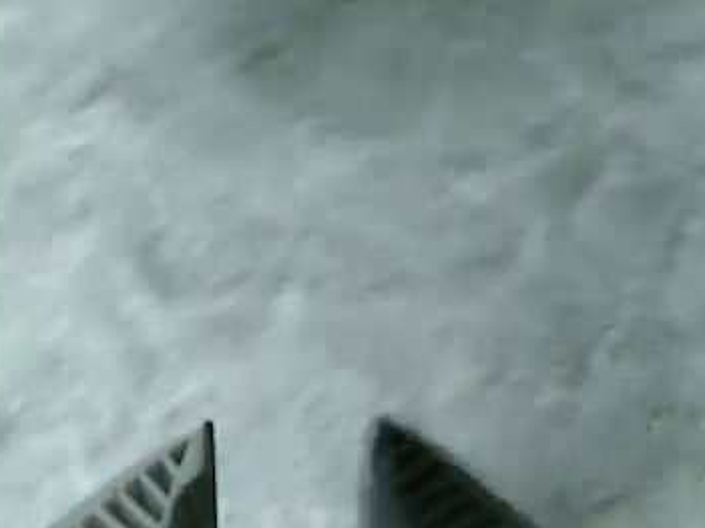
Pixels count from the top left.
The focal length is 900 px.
From the viewpoint of this photo, the point at column 203, row 412 is 8 in away.
The camera is separated from the point at column 350, row 193 by 7 in.
Of the point at column 318, row 161 and the point at column 511, row 442, the one nearer the lens is the point at column 318, row 161.
The segment joining the point at column 203, row 412 and the point at column 350, row 193 has a length of 2 in.
The image puts the point at column 432, row 259 at a depth of 7 in.
The camera sees the point at column 549, row 255 at a depth of 8 in.
The point at column 434, row 390 appears at a camera distance of 8 in.
